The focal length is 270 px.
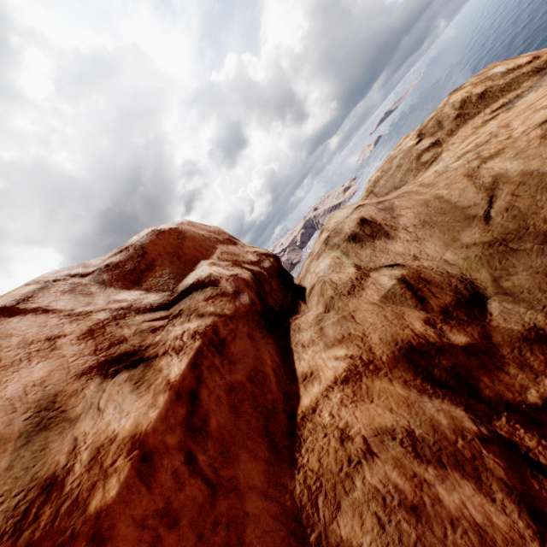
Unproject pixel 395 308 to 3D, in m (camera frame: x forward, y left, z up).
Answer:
(3.99, -1.78, -0.52)

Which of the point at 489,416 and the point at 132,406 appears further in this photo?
the point at 489,416

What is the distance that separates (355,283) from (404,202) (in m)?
2.39

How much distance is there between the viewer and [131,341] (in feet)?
11.1

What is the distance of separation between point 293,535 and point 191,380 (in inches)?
60.6

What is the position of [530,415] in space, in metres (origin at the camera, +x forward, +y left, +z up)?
(2.70, -2.53, -1.40)

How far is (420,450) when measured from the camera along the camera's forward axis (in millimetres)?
2432

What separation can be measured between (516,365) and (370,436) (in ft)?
6.54

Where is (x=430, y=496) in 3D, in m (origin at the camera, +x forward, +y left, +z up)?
(2.10, -1.21, -1.71)

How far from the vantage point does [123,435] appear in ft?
7.44

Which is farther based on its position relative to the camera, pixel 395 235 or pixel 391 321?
pixel 395 235

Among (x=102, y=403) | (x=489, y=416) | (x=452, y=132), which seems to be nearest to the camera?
(x=102, y=403)

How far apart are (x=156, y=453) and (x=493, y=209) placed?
5243mm

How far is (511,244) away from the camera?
370 cm

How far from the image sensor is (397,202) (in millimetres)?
5996

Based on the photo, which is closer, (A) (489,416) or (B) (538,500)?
(B) (538,500)

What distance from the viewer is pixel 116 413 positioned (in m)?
2.47

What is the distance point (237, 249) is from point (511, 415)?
5.16 meters

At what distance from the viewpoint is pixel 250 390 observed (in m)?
3.08

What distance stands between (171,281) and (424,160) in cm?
716

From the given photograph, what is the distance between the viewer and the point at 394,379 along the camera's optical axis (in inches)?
121

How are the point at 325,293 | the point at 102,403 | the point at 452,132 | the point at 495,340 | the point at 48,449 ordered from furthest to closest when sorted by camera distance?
the point at 452,132 > the point at 325,293 > the point at 495,340 > the point at 102,403 > the point at 48,449

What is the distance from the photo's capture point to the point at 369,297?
432 cm
